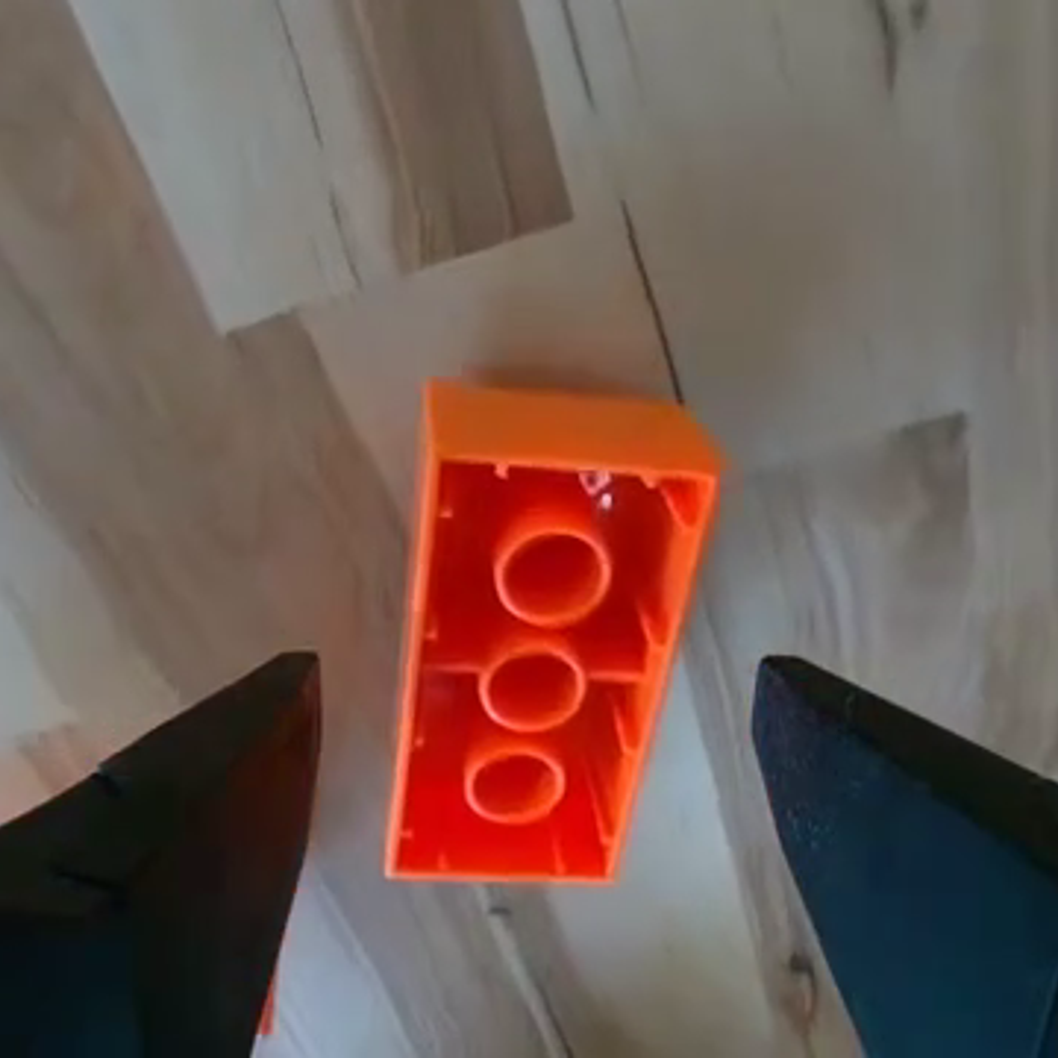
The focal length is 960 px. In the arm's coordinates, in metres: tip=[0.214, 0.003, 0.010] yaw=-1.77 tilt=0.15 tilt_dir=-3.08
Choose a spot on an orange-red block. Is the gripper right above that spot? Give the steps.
Orange-red block: at (568, 480)
Going straight down, the gripper lands at: (548, 668)
Error right in the image ≈ 0.002 m
Error up in the image ≈ 0.024 m
Image right, in the arm's axes = (cos(yaw), sin(yaw)) = (cos(-1.77), sin(-1.77)) = (-0.198, -0.980)
Image up, in the arm's axes = (-sin(yaw), cos(yaw)) = (0.980, -0.198)
Move = error right × image right + error up × image up = 0.002 × (-0.198, -0.980) + 0.024 × (0.980, -0.198) = (0.023, -0.007) m
Target = tip + move = (0.214, 0.003) + (0.023, -0.007) = (0.237, -0.004) m
Distance to move = √(0.023² + (-0.007)²) = 0.024 m
Lined up (within 0.02 m)? 0.024 ≥ 0.02, so no
